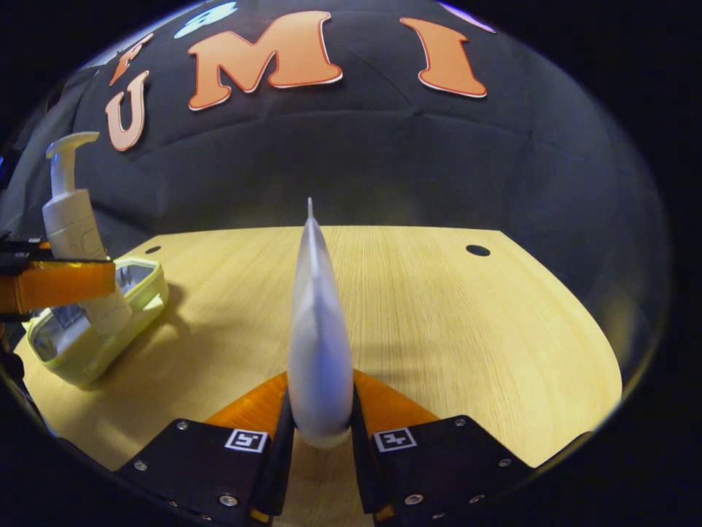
Question: What is the depth value of the surface at <243, 306>?
a: 30.1cm
b: 56.6cm
c: 16.0cm
Answer: a

Question: For my depth test, please say which of the surface at <417, 335> and the surface at <259, 376> is the farther object.
a: the surface at <417, 335>
b: the surface at <259, 376>
Answer: a

Question: Depth comparison between the surface at <289, 244> and the surface at <487, 273>: which is farther?
a: the surface at <289, 244>
b: the surface at <487, 273>
Answer: a

